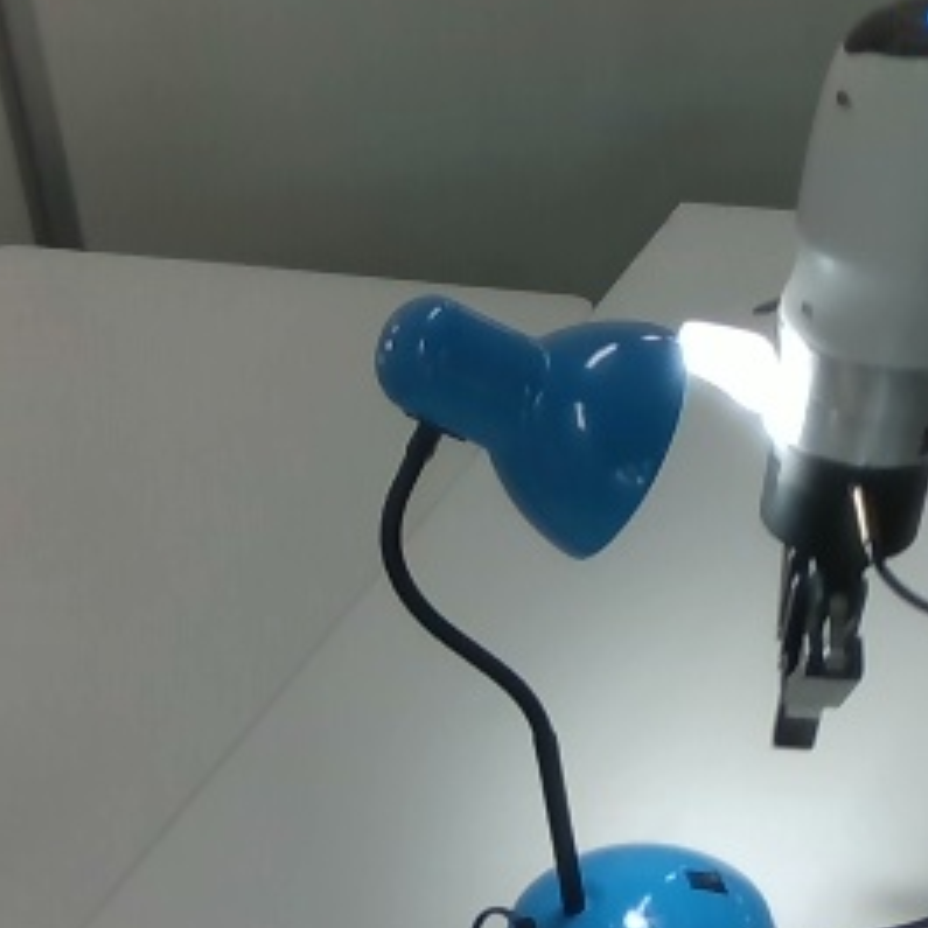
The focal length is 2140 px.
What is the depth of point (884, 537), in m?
0.954
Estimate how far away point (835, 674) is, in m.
0.968
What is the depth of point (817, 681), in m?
0.977
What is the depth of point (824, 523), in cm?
94.8
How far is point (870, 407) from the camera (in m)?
0.902
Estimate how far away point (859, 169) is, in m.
0.846
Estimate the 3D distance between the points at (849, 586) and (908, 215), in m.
0.180
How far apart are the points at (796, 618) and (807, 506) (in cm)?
7.0
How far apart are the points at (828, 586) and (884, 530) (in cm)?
3.6
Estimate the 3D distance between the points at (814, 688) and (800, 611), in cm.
3.8
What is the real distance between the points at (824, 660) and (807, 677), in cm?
1.3
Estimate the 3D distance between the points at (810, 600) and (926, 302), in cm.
15.7
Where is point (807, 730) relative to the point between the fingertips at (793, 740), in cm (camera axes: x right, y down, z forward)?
0.4, -0.5, -2.1
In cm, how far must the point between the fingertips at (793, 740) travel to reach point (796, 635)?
7.2
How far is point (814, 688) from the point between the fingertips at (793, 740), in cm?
8.3
